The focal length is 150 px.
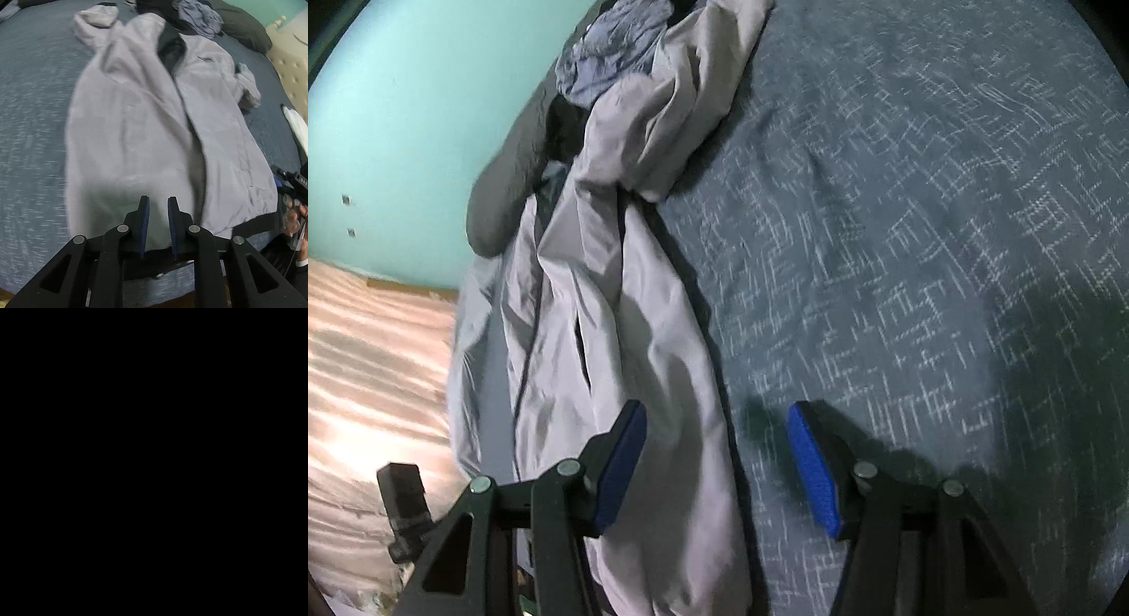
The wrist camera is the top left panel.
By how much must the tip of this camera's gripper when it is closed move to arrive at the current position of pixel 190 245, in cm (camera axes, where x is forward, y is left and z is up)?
(-6.0, -1.8, -1.1)

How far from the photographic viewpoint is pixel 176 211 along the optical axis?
0.10 m

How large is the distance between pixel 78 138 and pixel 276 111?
0.80 m

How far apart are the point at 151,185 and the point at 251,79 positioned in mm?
486

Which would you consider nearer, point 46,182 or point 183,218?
point 183,218

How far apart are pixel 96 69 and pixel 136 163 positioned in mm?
166

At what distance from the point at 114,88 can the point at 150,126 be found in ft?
0.28

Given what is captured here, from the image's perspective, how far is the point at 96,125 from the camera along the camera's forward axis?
187mm

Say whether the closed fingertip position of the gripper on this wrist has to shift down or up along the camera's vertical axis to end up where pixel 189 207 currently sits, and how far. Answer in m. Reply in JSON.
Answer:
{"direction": "down", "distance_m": 0.039}

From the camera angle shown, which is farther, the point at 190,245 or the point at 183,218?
the point at 183,218

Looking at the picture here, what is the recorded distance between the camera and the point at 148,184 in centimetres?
19.9

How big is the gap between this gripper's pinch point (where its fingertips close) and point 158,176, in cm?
8.2

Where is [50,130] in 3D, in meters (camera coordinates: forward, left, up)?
(0.183, 0.161, 0.039)

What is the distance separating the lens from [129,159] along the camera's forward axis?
20.5 centimetres

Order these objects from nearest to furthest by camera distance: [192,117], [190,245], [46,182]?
[190,245] → [46,182] → [192,117]

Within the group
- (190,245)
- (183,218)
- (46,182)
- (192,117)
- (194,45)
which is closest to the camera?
(190,245)

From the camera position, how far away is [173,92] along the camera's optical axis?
0.759ft

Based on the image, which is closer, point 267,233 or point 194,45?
point 267,233

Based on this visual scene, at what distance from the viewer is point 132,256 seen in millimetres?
64

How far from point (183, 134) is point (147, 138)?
0.06 meters

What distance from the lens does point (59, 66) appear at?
216mm

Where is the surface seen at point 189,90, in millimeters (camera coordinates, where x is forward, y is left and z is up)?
(261, -69, 125)

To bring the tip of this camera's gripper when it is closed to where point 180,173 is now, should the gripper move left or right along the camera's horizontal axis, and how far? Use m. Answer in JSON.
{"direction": "right", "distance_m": 0.038}

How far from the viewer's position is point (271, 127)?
43.0 centimetres

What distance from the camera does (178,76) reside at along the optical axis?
27.5 centimetres

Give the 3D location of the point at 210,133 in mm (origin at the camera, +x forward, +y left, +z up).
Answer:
(228, -94, 35)

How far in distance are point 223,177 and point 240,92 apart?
251 millimetres
